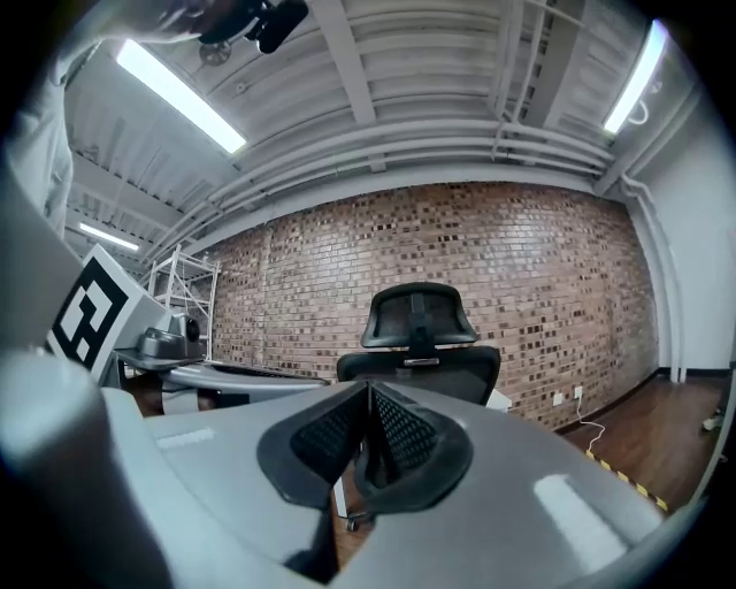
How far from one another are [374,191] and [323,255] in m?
0.801

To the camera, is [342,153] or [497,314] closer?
[497,314]

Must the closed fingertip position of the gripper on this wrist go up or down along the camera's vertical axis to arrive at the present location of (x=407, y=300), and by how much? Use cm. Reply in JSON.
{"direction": "up", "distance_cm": 3.5}

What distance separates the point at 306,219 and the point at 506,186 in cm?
204.0

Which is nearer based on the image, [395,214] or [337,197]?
[395,214]

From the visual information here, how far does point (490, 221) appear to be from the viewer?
1.253m

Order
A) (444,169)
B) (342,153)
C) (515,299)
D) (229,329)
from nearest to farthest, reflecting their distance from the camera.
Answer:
(515,299)
(342,153)
(444,169)
(229,329)

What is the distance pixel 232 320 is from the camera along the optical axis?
1647mm

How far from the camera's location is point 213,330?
170.6cm

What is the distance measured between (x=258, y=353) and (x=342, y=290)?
106.3cm

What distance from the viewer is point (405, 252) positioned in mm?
1364

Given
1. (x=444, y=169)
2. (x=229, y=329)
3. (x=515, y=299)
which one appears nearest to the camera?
(x=515, y=299)

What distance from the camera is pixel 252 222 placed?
1864 mm

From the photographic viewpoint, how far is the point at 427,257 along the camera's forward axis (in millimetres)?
1317

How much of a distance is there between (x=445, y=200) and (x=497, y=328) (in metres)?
1.152

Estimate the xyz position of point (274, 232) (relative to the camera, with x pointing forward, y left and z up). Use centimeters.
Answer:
(173.5, 105.5, 68.7)

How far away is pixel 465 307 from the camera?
46.46 inches

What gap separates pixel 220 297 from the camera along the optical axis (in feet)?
5.804

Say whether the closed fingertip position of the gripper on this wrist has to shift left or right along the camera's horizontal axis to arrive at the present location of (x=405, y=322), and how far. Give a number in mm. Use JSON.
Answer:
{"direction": "right", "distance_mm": 112}

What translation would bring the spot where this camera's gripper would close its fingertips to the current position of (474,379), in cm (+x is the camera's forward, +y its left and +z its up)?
(33.6, -31.8, -19.7)

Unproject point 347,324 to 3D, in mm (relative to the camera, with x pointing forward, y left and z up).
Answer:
(1351, 170, -238)

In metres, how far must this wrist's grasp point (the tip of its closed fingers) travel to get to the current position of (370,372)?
0.418

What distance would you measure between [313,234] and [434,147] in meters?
1.392

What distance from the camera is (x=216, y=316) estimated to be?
1.729 m

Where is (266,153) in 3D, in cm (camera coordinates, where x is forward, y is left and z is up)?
(144.3, 114.0, 156.2)

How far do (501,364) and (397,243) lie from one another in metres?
1.235

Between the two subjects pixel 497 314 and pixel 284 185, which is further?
pixel 284 185
